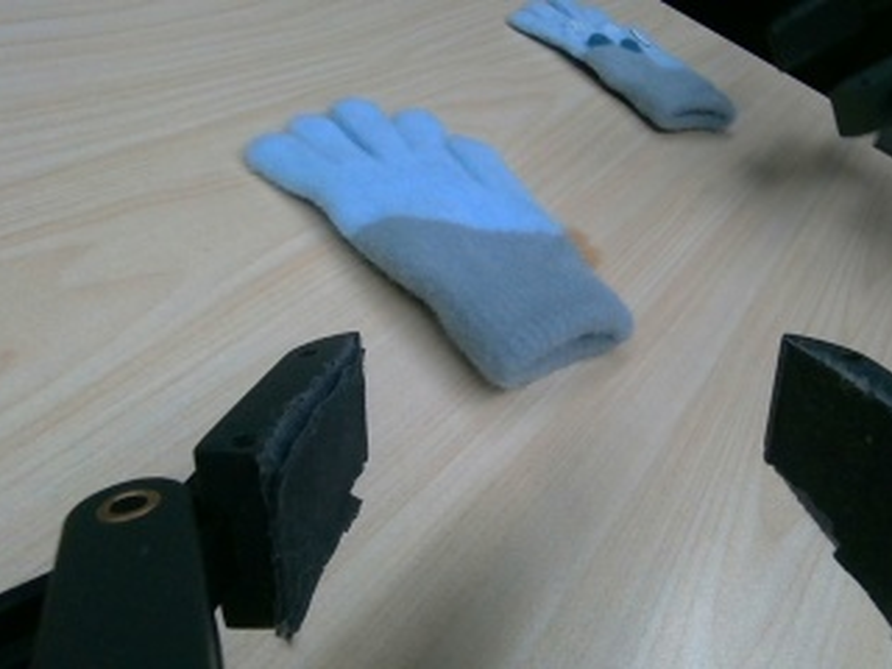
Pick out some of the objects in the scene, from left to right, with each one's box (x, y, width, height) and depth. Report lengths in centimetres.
1. blue and gray glove: [245, 100, 388, 287], 19.4 cm
2. blue and gray glove: [507, 0, 229, 131], 30.2 cm

